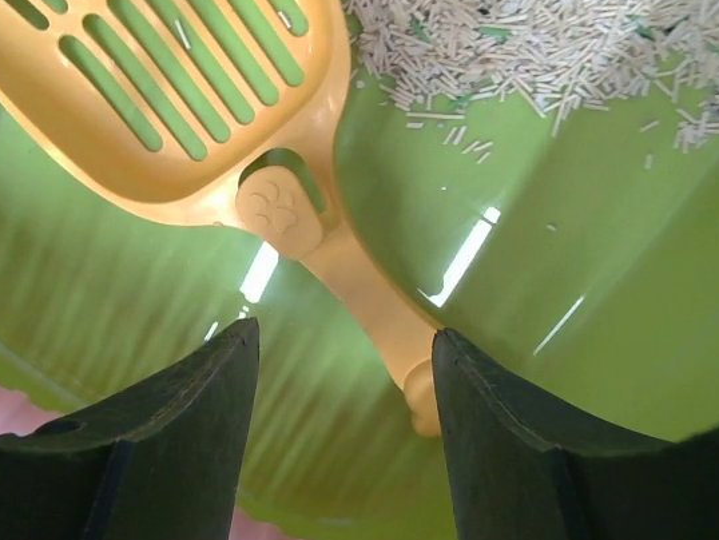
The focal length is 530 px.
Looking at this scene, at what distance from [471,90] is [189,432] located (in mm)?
142

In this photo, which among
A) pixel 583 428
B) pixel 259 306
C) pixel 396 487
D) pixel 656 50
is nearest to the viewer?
pixel 583 428

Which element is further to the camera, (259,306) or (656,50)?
(259,306)

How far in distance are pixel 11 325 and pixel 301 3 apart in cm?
17.1

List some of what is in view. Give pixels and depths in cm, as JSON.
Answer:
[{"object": "lime-green floor", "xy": [592, 218], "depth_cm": 19.1}]

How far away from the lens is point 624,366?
182mm

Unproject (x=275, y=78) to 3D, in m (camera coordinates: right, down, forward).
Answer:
(-0.028, -0.065, 0.178)

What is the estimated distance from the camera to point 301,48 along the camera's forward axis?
0.571 ft

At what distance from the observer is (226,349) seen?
0.119 metres

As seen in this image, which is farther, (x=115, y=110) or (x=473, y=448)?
(x=115, y=110)

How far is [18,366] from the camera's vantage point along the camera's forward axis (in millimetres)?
216

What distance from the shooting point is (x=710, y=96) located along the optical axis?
17.6 centimetres

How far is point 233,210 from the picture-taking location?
0.162 meters

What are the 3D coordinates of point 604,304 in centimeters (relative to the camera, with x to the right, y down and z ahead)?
(9.3, 1.3, 19.8)

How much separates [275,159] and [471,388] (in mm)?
94

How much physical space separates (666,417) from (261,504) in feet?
0.552

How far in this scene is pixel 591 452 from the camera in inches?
1.99

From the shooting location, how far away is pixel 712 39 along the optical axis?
0.169 meters
